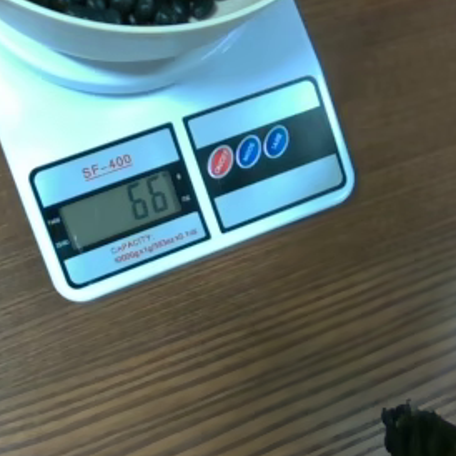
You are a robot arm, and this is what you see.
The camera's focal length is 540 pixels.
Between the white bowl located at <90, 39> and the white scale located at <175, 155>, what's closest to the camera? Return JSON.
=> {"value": "white bowl"}
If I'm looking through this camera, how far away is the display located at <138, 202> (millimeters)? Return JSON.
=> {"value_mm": 241}
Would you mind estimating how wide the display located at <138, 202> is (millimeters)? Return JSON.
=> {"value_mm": 20}
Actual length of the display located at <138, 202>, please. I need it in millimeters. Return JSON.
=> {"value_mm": 51}
